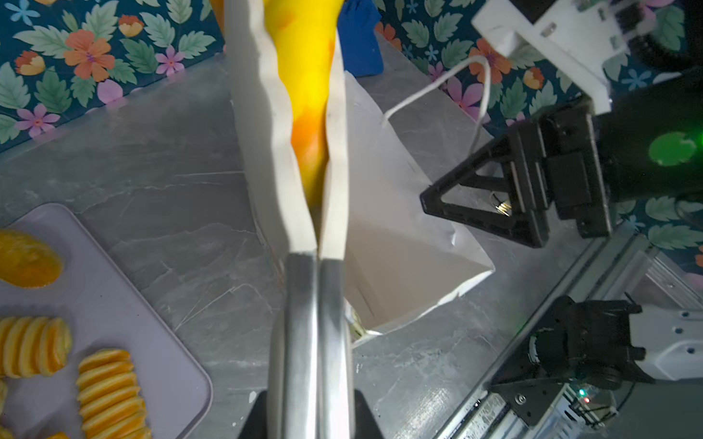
Depth to the spot at (637, 170), please. Reply in plain English. -> Close to 18.4 cm.
Depth to the spot at (469, 352), please. Reply in plain English. -> Close to 50.1 cm.
Depth to the spot at (101, 175), please. Reply in plain English. -> Close to 48.0 cm.
Depth to the spot at (656, 396), please. Reply in plain English. -> Close to 53.5 cm.
Depth to the spot at (118, 224), please. Reply in plain English. -> Close to 45.5 cm.
